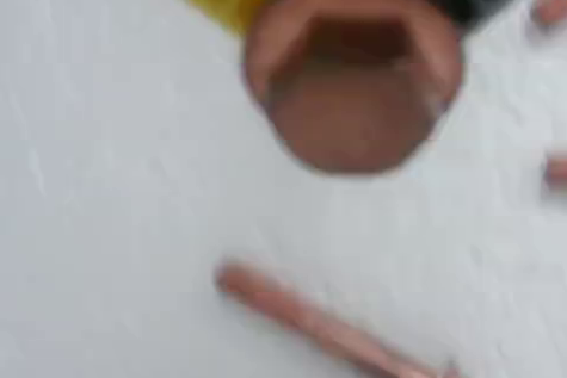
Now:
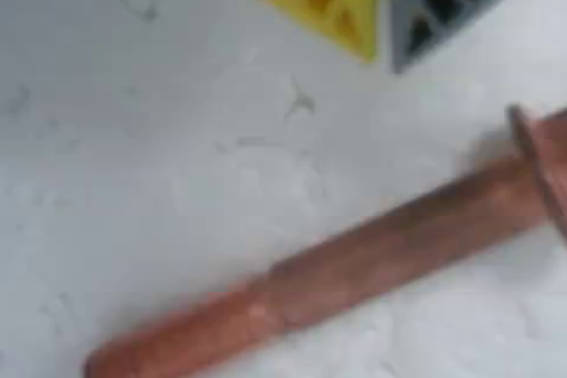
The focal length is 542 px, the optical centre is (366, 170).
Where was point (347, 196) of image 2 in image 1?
[260, 363]
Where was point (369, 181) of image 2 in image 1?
[270, 352]
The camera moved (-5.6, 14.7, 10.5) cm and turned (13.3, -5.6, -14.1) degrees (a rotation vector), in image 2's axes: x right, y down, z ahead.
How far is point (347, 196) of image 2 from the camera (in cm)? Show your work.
In image 1: (260, 363)
Lens distortion: small
Corrected for the turn = (260, 363) rotated by (-13.3, 5.6, 14.1) degrees = (241, 484)
Parallax in y = 484 - 196 = 288 px
Pixels from centre = 484 - 170 = 314 px
Depth = (focal length * move down - pixels from centre * move ahead) / parallax = (542 * 14.7 - 314 * 10.5) / 288 = (7967.4 - 3297) / 288 = 4670.4 / 288 = 16.2 cm
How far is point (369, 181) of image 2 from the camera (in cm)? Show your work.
In image 1: (270, 352)
Lens distortion: small
Corrected for the turn = (270, 352) rotated by (-13.3, 5.6, 14.1) degrees = (255, 474)
Parallax in y = 474 - 181 = 293 px
Pixels from centre = 474 - 170 = 304 px
Depth = (focal length * move down - pixels from centre * move ahead) / parallax = (542 * 14.7 - 304 * 10.5) / 293 = (7967.4 - 3192) / 293 = 4775.4 / 293 = 16.3 cm
